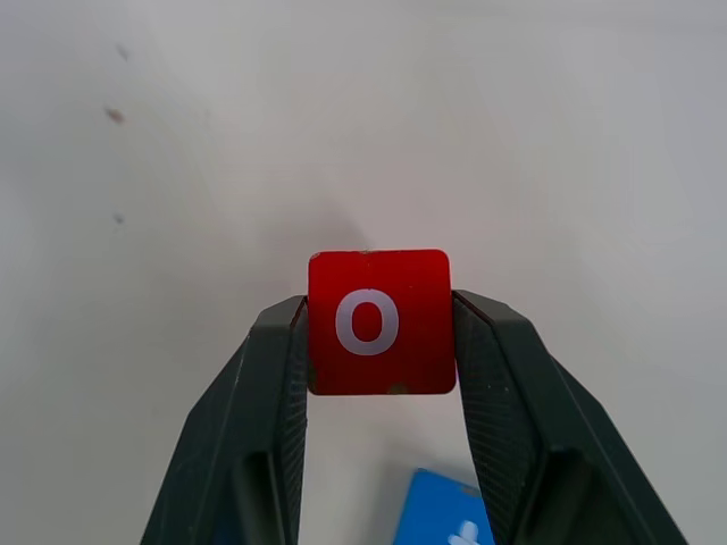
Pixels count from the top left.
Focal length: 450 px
Query: what is distance of the spot at (404,476) to the camera
Roughly is fine. Write numbers in words.
Result: twelve centimetres
Query: In three-dimensional space, how far apart are the spot at (499,506) and the spot at (212,433)? Roughly is fine. Write numbers in words.
Result: five centimetres
Query: I want to know how far the spot at (212,433) is from the camera. Roughly is fine. Write numbers in words.
Result: six centimetres
